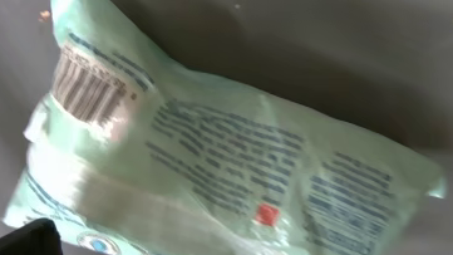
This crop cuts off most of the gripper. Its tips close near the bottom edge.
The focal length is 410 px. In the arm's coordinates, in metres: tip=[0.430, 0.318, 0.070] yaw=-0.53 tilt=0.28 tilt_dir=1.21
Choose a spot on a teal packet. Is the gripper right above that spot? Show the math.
Teal packet: pixel (195, 177)
Spot straight below the gripper: (269, 212)
Offset right in the image ≈ -0.021 m
Offset up in the image ≈ 0.008 m
Image right, in the arm's axes = (cos(yaw), sin(yaw)) = (cos(-0.53), sin(-0.53)) = (0.863, -0.506)
Image up, in the arm's axes = (-sin(yaw), cos(yaw)) = (0.506, 0.863)
Move = offset right · image right + offset up · image up = -0.021 · (0.863, -0.506) + 0.008 · (0.506, 0.863) = (-0.014, 0.018) m
Goal = tip + move = (0.430, 0.318) + (-0.014, 0.018) = (0.416, 0.336) m
Length of the move = √((-0.014)² + 0.018²) = 0.023 m
Lined up (within 0.02 m)? 0.023 ≥ 0.02, so no
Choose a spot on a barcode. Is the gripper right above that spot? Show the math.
Barcode: pixel (88, 91)
Spot straight below the gripper: (269, 212)
Offset right in the image ≈ -0.049 m
Offset up in the image ≈ 0.033 m
Image right, in the arm's axes = (cos(yaw), sin(yaw)) = (cos(-0.53), sin(-0.53)) = (0.863, -0.506)
Image up, in the arm's axes = (-sin(yaw), cos(yaw)) = (0.506, 0.863)
Move = offset right · image right + offset up · image up = -0.049 · (0.863, -0.506) + 0.033 · (0.506, 0.863) = (-0.026, 0.053) m
Goal = tip + move = (0.430, 0.318) + (-0.026, 0.053) = (0.404, 0.371) m
Length of the move = √((-0.026)² + 0.053²) = 0.059 m
Lined up (within 0.02 m)? 0.059 ≥ 0.02, so no
